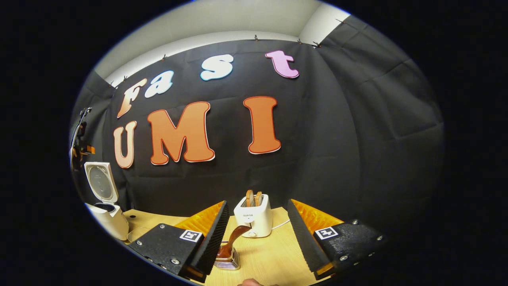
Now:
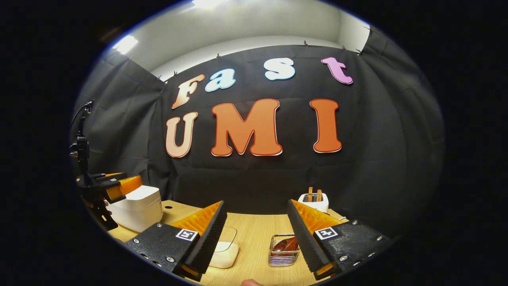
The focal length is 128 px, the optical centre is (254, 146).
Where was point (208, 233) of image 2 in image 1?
on the gripper
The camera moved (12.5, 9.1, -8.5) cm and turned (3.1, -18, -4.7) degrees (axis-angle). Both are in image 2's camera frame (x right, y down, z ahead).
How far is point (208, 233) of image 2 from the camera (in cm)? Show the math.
Match in image 1: it moves with the camera, so can't triangulate
Estimated depth ≈ 7.3 cm
